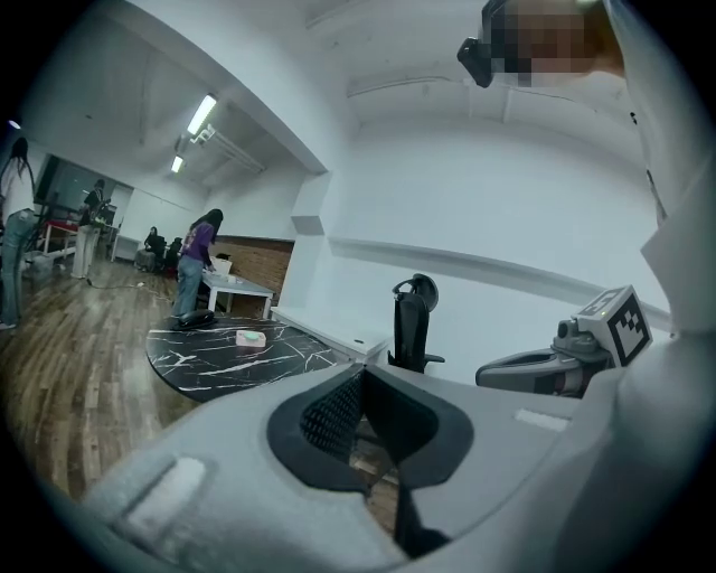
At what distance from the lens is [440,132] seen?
4.202 ft

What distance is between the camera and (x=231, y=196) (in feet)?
10.122

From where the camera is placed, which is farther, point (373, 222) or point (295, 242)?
point (295, 242)

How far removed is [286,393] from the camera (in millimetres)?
63

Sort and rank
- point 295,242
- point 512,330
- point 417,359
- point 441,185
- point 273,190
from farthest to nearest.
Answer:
point 273,190 > point 295,242 > point 441,185 > point 512,330 > point 417,359

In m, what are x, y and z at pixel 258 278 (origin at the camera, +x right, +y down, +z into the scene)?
(-1.474, -0.040, 2.258)

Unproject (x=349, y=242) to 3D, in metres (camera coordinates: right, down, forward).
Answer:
(-0.096, -0.366, 1.572)

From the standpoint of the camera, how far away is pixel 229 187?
3.261 m

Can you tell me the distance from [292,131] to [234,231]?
240.1cm

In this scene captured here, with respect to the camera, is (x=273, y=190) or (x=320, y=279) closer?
(x=320, y=279)

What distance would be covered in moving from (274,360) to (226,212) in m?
4.022

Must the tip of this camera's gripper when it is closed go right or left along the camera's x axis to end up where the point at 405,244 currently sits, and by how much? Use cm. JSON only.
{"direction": "right", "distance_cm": 34.7}

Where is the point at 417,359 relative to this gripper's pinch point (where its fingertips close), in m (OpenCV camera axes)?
(0.220, 0.257, 0.498)

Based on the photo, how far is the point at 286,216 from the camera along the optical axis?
200.0cm

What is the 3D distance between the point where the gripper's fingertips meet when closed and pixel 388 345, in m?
1.177

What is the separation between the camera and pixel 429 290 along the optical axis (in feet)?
2.430

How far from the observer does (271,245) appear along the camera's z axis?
224.2 cm

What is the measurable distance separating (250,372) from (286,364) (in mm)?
148

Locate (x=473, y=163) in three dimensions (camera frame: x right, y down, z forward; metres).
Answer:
(0.984, -1.011, 1.118)

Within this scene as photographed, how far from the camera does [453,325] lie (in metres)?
1.147

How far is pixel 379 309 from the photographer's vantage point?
140.5cm

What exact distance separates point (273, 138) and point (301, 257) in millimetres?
2317

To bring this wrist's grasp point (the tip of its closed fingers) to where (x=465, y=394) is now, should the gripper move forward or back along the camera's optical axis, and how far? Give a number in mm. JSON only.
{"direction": "back", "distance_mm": 53}

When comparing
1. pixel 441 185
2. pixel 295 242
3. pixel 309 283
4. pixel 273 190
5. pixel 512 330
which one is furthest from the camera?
pixel 273 190

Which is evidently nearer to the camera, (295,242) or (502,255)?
(502,255)

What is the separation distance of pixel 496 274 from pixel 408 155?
4.381 feet

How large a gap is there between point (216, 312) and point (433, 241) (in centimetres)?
150.6
